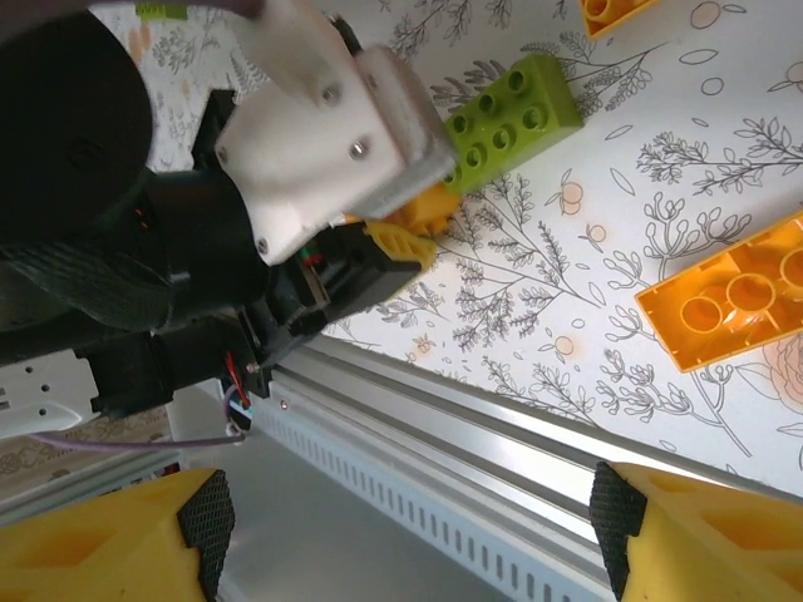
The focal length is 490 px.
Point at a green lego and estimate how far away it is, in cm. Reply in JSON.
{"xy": [525, 112], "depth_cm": 19.1}
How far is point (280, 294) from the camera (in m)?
0.19
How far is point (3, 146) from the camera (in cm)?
8.2
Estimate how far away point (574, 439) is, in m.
0.24
